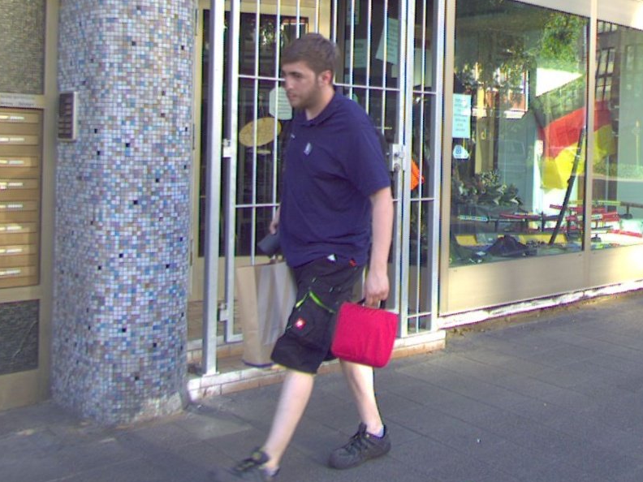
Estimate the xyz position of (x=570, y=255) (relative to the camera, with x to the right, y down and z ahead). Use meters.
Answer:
(2.04, 0.11, 6.47)

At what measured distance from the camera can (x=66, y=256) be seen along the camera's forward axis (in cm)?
442

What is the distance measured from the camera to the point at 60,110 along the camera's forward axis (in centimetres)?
437

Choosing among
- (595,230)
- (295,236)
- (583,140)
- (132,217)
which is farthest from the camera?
(595,230)

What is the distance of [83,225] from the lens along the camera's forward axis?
4200 mm

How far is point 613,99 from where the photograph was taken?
27.3 ft

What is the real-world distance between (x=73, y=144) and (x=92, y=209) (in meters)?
0.48

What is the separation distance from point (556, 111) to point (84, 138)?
4978 mm

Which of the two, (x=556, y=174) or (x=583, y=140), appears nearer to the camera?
(x=583, y=140)

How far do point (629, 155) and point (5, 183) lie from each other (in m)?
6.10

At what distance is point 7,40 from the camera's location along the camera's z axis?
13.8 ft

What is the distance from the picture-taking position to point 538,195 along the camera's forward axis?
24.9 ft

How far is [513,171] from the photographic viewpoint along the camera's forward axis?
7.78 metres

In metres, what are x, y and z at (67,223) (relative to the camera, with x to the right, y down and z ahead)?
(-1.31, -0.10, 4.39)

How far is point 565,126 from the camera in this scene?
7700 mm

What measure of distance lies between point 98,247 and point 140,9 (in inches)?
44.9

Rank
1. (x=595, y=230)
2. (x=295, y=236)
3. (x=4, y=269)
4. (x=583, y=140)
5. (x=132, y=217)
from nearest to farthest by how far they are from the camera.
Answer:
(x=295, y=236)
(x=132, y=217)
(x=4, y=269)
(x=583, y=140)
(x=595, y=230)

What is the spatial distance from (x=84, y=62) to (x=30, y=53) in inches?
15.2

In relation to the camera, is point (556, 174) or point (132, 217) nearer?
point (132, 217)

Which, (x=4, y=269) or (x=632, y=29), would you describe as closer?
(x=4, y=269)

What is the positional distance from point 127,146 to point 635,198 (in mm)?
5793

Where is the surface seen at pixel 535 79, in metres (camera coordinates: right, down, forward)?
(2.06, -1.49, 7.45)

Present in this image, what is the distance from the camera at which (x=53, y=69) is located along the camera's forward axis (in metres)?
4.37
